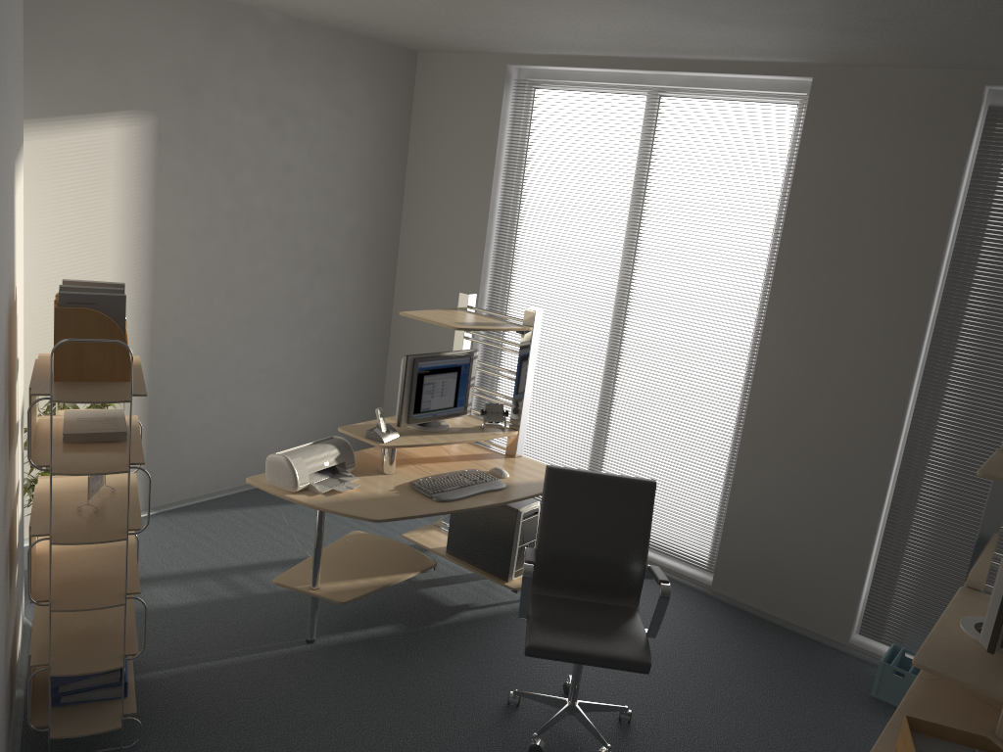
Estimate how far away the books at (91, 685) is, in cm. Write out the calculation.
Edge pixels: (50, 691), (122, 683)
Real span ~ 28.7 cm
Apparent span = sqrt((122 - 50)**2 + (691 - 683)**2) = 72 px
Focal length ~ 870 px
Distance from the camera = focal length * real span / apparent span = 870 * 28.7 / 72 = 346.8 cm
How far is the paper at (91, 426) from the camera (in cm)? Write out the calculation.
Edge pixels: (62, 426), (126, 425)
Real span ~ 24.1 cm
Apparent span = sqrt((126 - 62)**2 + (426 - 425)**2) = 64 px
Distance from the camera = focal length * real span / apparent span = 870 * 24.1 / 64 = 327.6 cm
